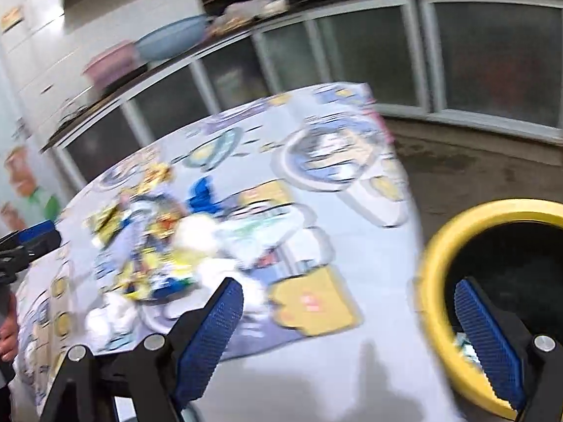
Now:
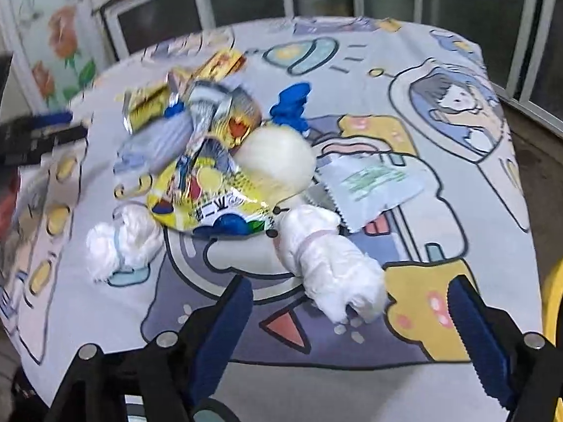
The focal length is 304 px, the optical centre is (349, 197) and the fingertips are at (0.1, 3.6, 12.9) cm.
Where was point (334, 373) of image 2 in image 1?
[243, 359]
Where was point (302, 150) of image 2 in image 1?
[211, 225]
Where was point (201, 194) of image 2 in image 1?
[148, 271]
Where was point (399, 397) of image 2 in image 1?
[288, 365]
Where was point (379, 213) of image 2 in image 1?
[265, 251]
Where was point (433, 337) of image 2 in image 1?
[306, 322]
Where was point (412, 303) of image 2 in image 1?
[292, 303]
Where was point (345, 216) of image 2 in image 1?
[243, 260]
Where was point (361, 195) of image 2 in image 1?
[246, 243]
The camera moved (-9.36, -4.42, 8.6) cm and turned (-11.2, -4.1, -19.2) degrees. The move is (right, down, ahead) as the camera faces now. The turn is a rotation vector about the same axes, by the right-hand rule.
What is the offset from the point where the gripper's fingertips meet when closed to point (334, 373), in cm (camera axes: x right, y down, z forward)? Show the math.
In image 1: (243, 359)
Lens distortion: noticeable, but triangulation still works here
Corrected for the turn = (243, 359) rotated by (11.2, 4.1, 19.2) degrees = (239, 252)
Parallax in y = 252 - 373 = -121 px
Pixels from centre = 252 - 197 = 55 px
Depth = (focal length · move down - pixels from centre · move ahead) / parallax = (304 · (-4.42) - 55 · 8.6) / (-121) = (-1343.68 - 473) / (-121) = -1816.68 / (-121) = 15.0 cm
Right of the camera ≈ -0.9 cm
Down from the camera ≈ 9.9 cm
Offset = (right, down, depth) - fingertips = (-0.9, 9.9, 15.0) - (0.1, 3.6, 12.9) = (-1.0, 6.3, 2.1) cm
Between the fingers? no
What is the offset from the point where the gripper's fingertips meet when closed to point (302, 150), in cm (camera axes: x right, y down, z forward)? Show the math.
In image 1: (211, 225)
Lens distortion: too large to triangulate
Depth by eye ≈ 26.7 cm
Right of the camera = (x - centre x) · depth / focal length = (302 - 349) · 26.7 / 304 = -4.1 cm
Down from the camera = (y - centre y) · depth / focal length = (150 - 197) · 26.7 / 304 = -4.1 cm
Offset = (right, down, depth) - fingertips = (-4.1, -4.1, 26.7) - (0.1, 3.6, 12.9) = (-4.2, -7.7, 13.8) cm
Between the fingers? no
